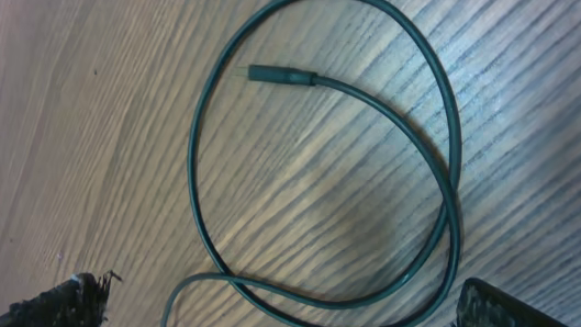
Along the camera's viewing axis, the spot at pixel (272, 184) is 19.7 cm out.
Along the camera's viewing axis, the spot at pixel (197, 319) is 23.9 cm out.
Along the camera's viewing axis, the spot at pixel (420, 169) is 15.7 cm out.
Along the camera's viewing axis, the spot at pixel (21, 160) is 35.6 cm out.
Along the camera's viewing axis, the spot at pixel (527, 207) is 13.7 cm out.
Along the camera's viewing axis, the spot at pixel (241, 120) is 20.5 cm out.
The estimated distance from the spot at pixel (197, 319) to the spot at pixel (420, 169) is 17.9 cm.
The range from the camera to the spot at pixel (44, 213) is 33.9 cm.
